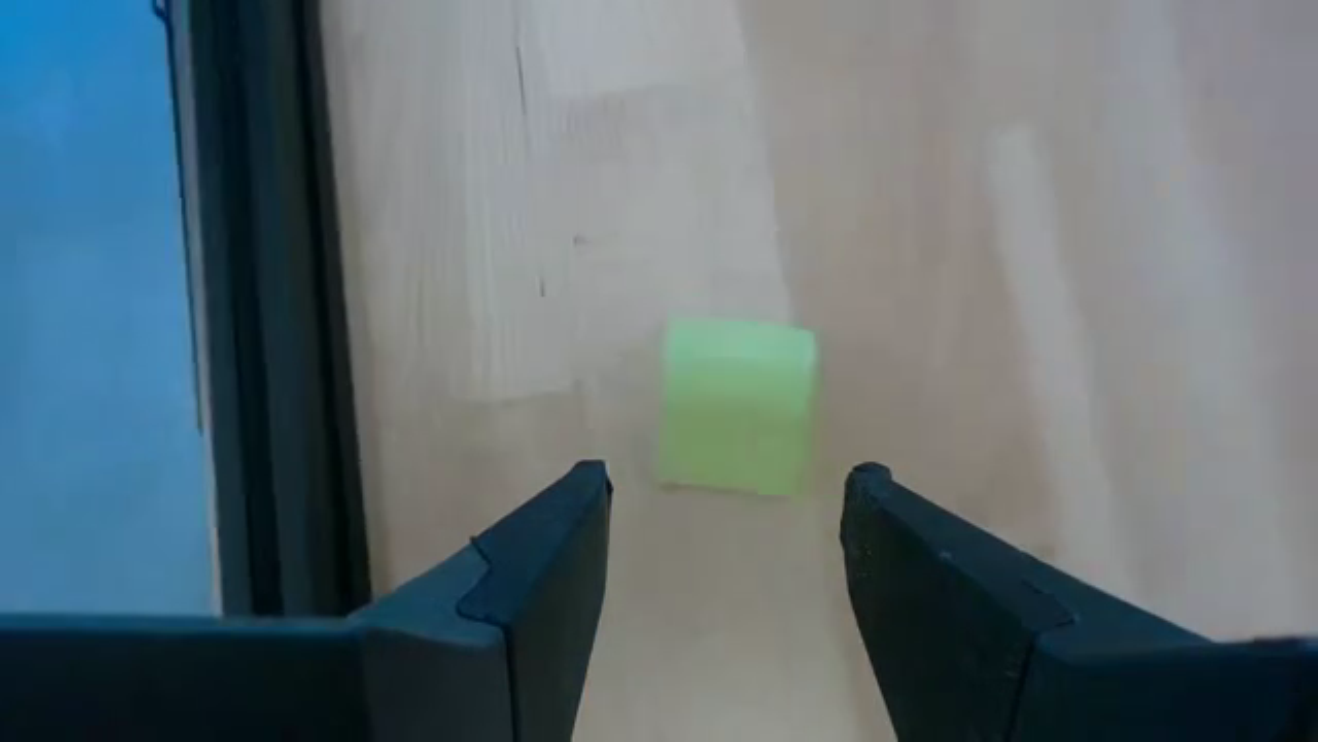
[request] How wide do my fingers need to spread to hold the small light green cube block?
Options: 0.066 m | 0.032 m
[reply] 0.032 m
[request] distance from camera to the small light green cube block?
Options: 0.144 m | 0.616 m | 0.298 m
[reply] 0.144 m
